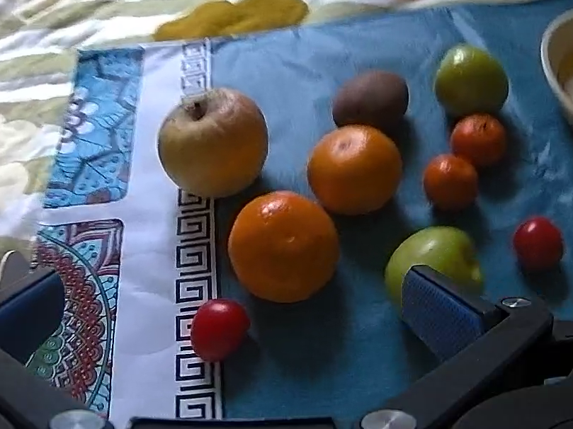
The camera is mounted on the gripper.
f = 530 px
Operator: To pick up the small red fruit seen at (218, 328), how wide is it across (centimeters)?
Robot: 3.0 cm
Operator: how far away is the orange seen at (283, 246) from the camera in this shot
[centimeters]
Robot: 27.6 cm
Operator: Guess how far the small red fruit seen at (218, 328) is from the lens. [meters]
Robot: 0.275 m
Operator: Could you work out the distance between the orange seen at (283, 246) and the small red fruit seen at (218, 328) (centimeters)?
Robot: 5.7 cm
